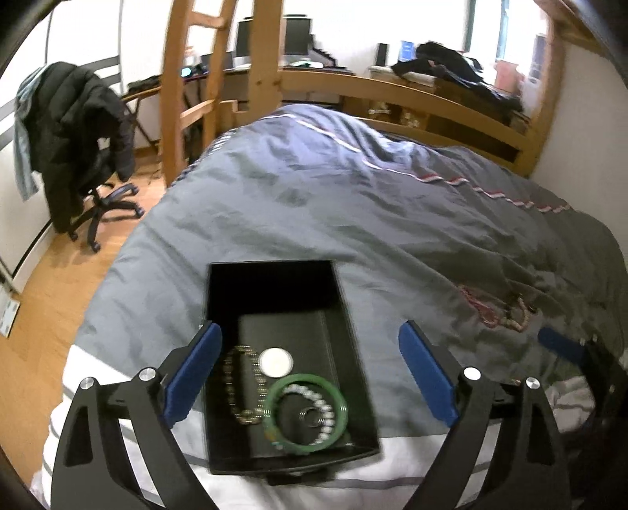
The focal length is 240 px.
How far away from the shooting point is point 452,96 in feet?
2.07

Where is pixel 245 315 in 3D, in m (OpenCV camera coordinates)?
(-0.070, 0.057, 0.245)

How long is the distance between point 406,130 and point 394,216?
509mm

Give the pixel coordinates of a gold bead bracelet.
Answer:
[232,387]

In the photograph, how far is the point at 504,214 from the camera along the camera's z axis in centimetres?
41.5

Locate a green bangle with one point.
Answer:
[306,414]

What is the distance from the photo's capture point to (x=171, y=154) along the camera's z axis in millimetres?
450

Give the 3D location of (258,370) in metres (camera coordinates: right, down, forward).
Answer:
(-0.050, 0.104, 0.208)

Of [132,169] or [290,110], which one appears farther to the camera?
[132,169]

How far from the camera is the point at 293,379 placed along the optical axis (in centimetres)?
20.0

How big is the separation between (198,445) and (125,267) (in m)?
0.19

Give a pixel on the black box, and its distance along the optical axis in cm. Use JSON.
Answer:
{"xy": [220, 298], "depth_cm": 21.4}

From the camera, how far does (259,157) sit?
34.1cm

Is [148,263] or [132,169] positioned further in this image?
[132,169]

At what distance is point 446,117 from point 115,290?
95.4cm

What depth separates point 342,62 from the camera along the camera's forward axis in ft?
4.49

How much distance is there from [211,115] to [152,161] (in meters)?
1.60

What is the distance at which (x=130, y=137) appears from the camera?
840 mm

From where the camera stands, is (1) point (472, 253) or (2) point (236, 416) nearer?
(2) point (236, 416)

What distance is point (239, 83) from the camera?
1344 mm

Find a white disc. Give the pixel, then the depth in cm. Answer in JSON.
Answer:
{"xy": [276, 362], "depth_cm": 21.5}
